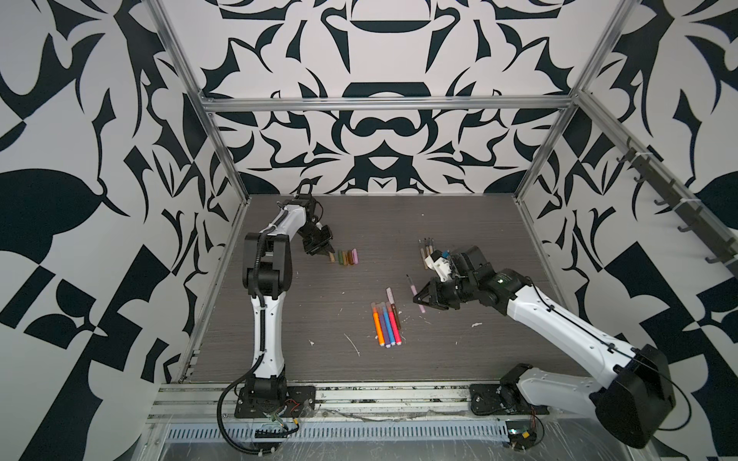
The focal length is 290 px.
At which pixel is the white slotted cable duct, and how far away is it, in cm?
(459, 431), 71.3 cm
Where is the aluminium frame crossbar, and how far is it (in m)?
(333, 103), 0.972 m
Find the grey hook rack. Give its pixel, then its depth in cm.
(699, 223), 55.8 cm
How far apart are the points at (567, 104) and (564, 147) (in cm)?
14.0
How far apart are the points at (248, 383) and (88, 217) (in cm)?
47.4
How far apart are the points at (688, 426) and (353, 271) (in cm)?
79.8
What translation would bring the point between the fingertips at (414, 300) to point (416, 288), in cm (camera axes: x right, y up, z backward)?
0.5, 2.8, -1.4
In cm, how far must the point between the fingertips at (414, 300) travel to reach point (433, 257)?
12.5
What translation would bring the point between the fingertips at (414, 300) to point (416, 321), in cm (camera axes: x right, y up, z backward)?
2.2, -9.7, -12.3
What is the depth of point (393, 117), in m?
1.019
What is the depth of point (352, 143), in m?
1.091
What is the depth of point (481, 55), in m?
0.857
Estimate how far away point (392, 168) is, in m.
1.171
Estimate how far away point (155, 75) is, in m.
0.775
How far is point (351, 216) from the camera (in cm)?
122.0
